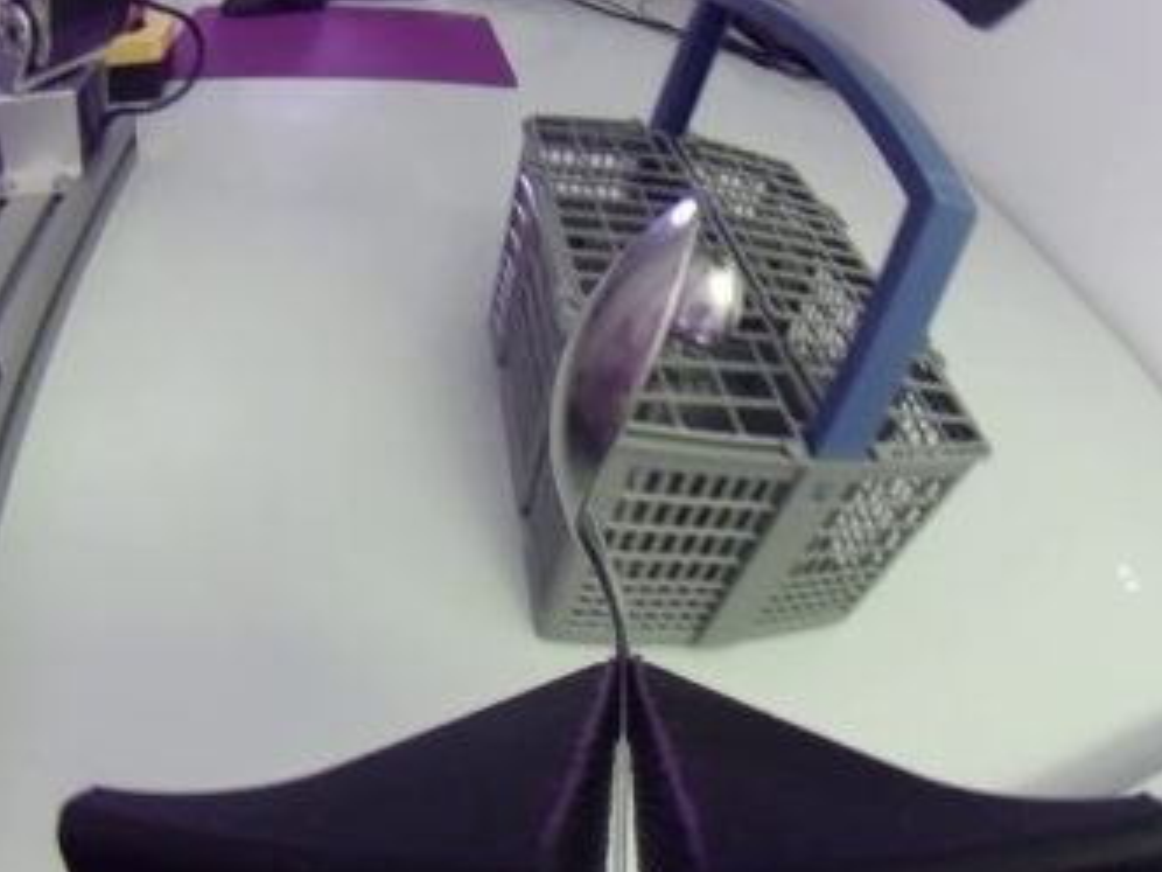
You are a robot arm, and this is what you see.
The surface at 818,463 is 115 millimetres above the work surface.
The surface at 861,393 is 142 millimetres above the work surface.
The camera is 269 millimetres above the work surface.
